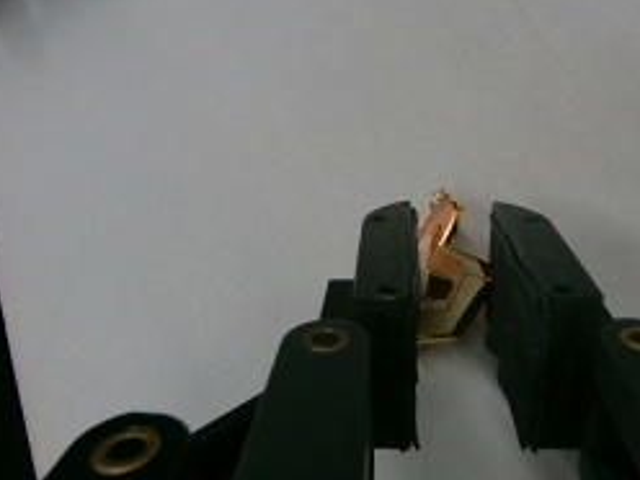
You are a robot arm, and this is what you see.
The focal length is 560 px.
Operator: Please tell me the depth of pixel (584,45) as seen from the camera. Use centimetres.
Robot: 13.0
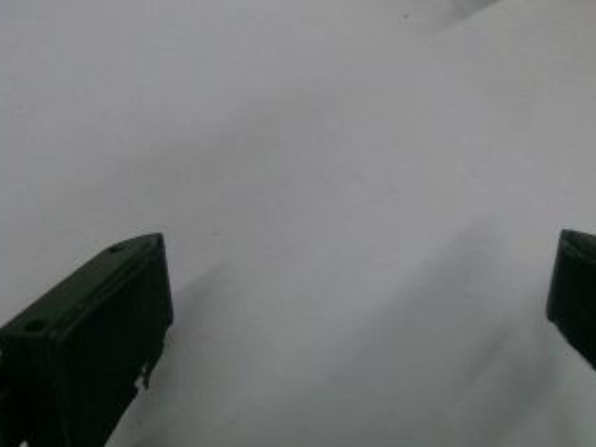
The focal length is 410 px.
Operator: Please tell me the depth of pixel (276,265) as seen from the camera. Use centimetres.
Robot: 11.5
